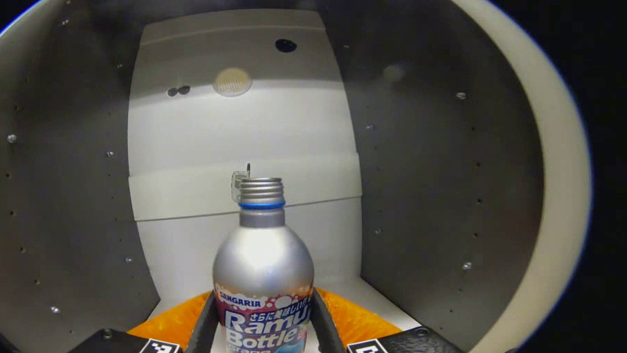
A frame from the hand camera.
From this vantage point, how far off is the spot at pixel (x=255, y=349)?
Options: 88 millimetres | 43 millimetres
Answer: 88 millimetres
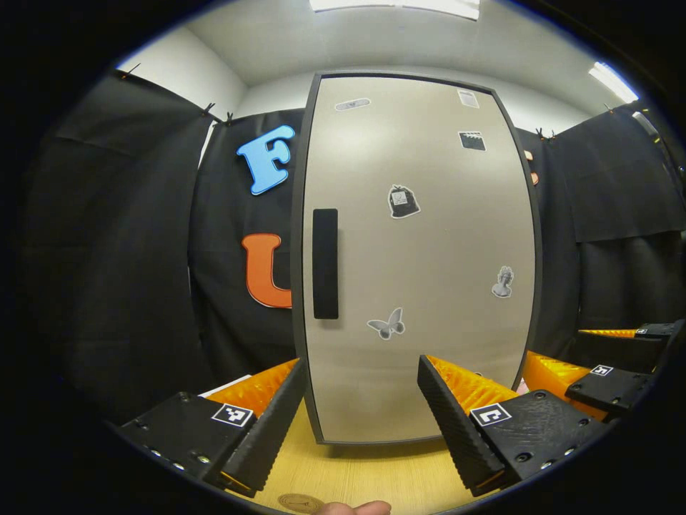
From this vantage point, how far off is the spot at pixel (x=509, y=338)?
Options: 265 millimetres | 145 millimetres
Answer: 265 millimetres
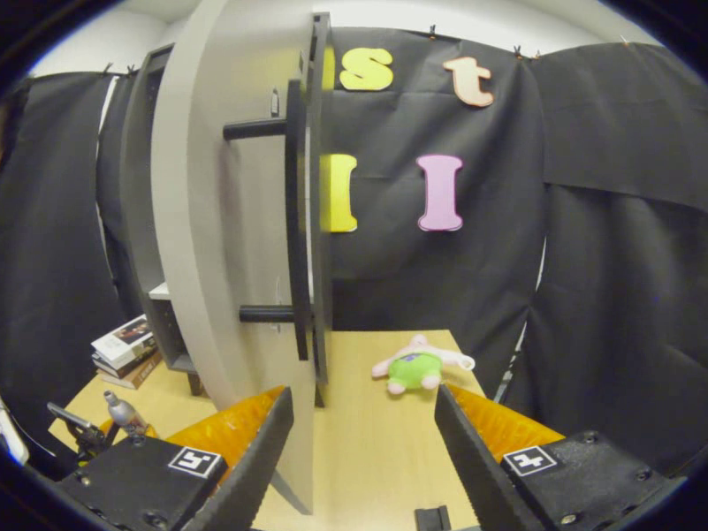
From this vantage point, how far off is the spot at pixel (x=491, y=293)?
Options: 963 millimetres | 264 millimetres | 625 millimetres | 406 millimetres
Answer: 963 millimetres
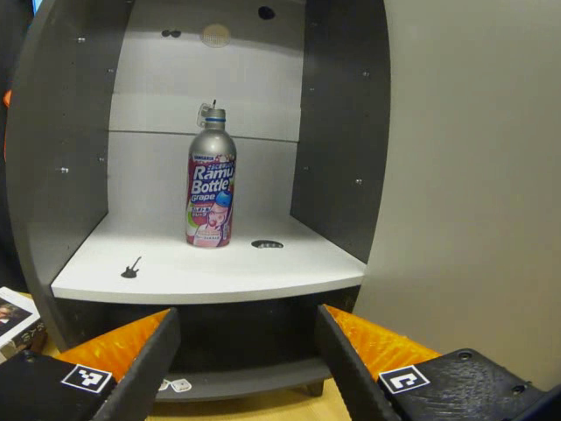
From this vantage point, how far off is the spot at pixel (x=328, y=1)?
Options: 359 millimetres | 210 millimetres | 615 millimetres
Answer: 359 millimetres
